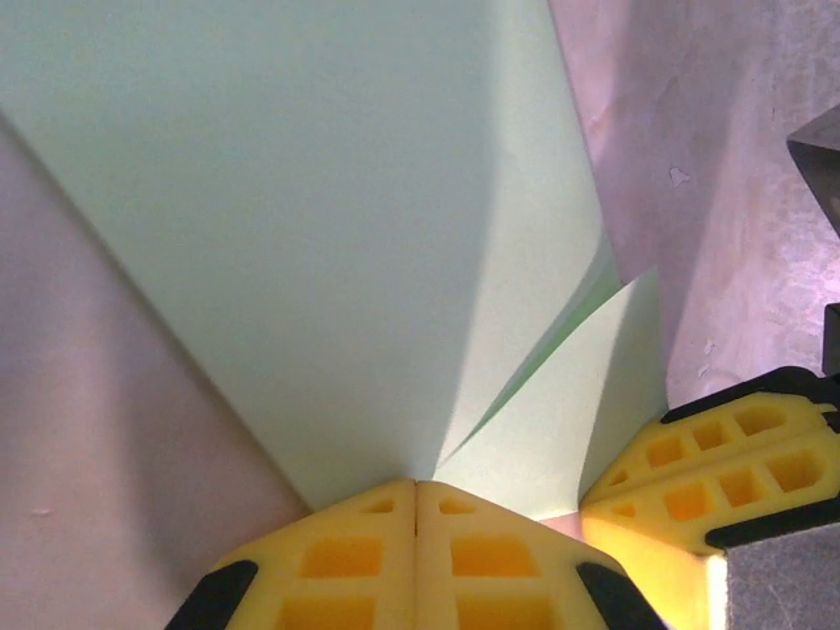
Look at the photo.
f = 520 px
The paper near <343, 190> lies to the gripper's left.
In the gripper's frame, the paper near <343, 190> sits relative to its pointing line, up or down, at two inches up.
